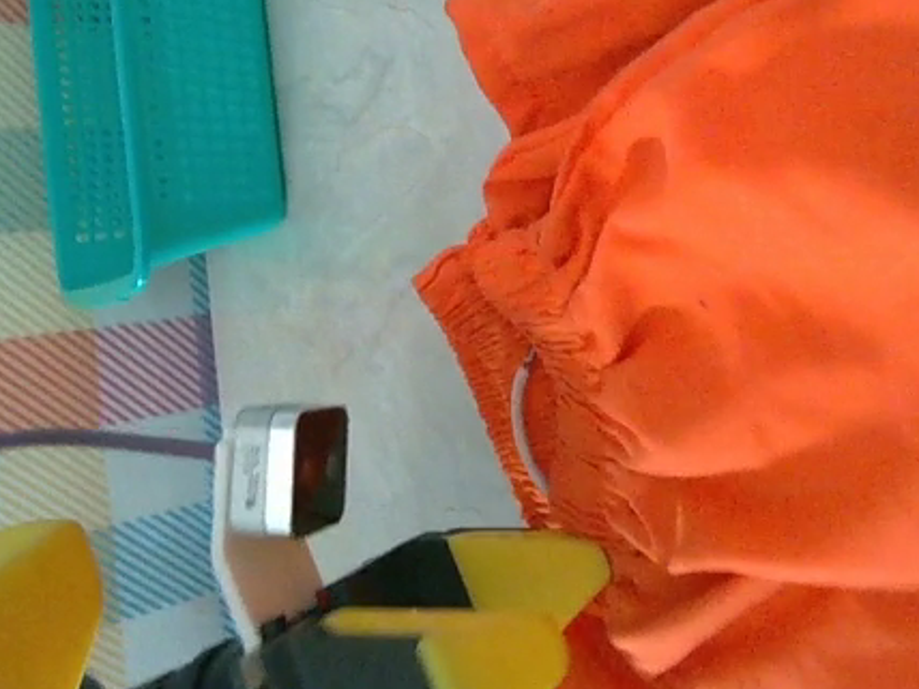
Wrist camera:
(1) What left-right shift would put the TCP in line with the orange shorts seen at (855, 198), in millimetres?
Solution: right: 72
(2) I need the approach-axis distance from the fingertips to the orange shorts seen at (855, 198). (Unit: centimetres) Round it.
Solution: 9
